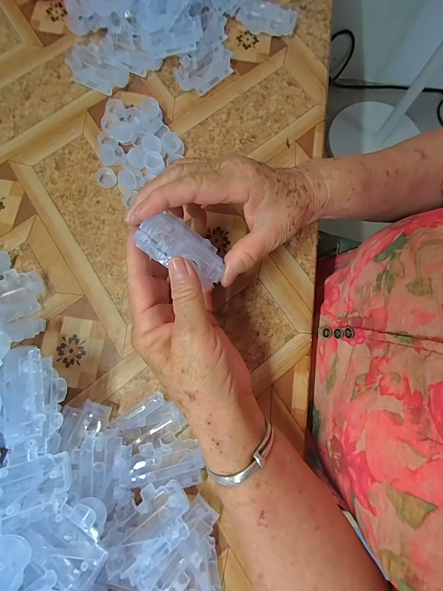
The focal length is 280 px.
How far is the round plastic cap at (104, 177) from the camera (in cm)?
30.4
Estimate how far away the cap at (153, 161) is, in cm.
30.0
